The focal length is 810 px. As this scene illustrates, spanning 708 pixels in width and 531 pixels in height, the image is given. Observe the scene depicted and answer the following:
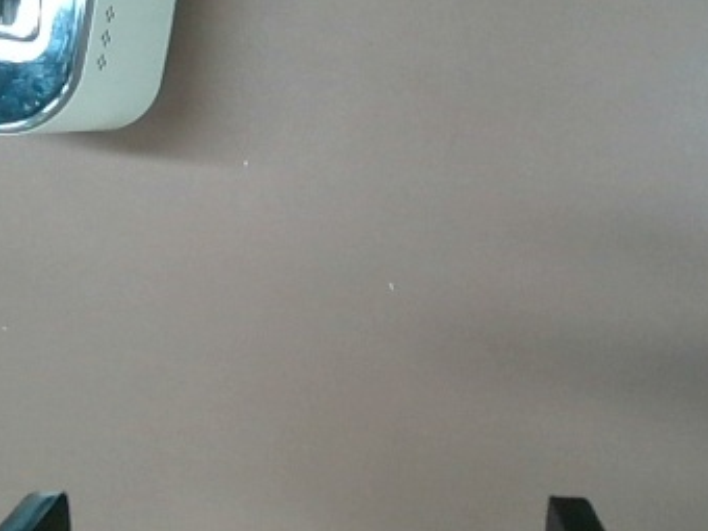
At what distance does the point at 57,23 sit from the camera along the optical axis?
16.08 inches

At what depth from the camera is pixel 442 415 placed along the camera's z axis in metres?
0.621

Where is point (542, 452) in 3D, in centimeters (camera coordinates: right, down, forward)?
(14.5, 14.3, 62.3)

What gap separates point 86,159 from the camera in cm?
59.7

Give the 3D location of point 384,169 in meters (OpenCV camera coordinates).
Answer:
(0.022, -0.070, 0.588)

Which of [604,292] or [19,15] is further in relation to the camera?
[604,292]

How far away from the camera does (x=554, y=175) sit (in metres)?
0.584

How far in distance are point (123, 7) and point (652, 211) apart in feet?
1.273

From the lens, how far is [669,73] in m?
0.568

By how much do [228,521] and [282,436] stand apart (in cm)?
8.5

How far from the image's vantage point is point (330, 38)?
57.3 cm

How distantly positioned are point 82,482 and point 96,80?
0.348m

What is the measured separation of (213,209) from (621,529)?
40.0cm

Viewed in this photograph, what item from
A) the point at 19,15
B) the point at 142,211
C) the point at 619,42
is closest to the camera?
the point at 19,15

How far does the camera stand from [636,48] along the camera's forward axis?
56.6 cm

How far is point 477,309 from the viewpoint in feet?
1.983

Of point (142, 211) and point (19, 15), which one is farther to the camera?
point (142, 211)

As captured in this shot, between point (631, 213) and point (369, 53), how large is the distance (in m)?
0.223

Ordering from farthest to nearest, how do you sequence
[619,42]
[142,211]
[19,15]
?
[142,211], [619,42], [19,15]

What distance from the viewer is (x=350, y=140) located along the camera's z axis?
586 mm

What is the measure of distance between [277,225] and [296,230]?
0.014 metres

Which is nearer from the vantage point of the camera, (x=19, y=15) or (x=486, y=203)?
(x=19, y=15)

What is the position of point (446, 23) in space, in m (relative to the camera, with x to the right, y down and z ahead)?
(0.066, -0.172, 0.568)
